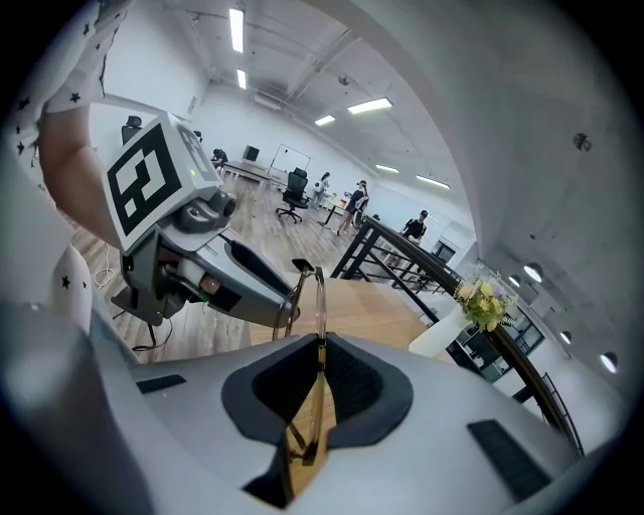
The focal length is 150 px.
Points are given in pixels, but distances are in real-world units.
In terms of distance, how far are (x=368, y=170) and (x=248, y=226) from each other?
5.290 meters

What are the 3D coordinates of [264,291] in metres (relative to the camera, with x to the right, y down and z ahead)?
(-0.047, 0.026, 0.114)

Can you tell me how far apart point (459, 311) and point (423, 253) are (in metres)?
0.564

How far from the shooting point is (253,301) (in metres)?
0.106

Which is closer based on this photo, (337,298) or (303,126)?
(337,298)

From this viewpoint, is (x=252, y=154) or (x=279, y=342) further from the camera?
(x=252, y=154)

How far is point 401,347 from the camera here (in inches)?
17.72

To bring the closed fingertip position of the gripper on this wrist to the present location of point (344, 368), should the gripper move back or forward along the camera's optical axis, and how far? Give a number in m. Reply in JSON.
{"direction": "back", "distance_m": 0.028}

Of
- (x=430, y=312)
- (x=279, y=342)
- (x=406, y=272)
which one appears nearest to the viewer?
(x=279, y=342)

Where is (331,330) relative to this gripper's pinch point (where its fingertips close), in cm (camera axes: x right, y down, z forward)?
(3.0, 14.5, 28.5)

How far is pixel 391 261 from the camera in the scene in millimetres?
3487

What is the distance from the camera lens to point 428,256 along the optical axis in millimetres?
821

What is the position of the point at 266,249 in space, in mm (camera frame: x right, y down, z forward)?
(-757, -107, 1940)

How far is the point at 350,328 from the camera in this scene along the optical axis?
429 mm

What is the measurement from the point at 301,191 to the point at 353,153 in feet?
11.087

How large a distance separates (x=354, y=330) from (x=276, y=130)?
19.940 feet

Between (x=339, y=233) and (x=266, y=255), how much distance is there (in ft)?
9.163

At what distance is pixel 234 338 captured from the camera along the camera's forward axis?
0.874 meters

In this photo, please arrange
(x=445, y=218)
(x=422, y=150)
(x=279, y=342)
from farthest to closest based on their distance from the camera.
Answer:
(x=445, y=218) → (x=422, y=150) → (x=279, y=342)

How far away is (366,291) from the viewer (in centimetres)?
67.1

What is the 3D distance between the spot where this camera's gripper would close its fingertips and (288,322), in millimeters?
34

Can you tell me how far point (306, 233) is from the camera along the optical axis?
3105 mm

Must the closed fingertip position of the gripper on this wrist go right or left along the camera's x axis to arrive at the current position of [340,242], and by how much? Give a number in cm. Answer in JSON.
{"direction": "right", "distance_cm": 43.3}

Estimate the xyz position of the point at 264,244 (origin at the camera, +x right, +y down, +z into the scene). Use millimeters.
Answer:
(-820, -182, 2023)

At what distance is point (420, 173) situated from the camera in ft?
13.865

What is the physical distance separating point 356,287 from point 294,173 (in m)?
3.344

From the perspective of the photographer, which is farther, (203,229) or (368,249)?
(368,249)
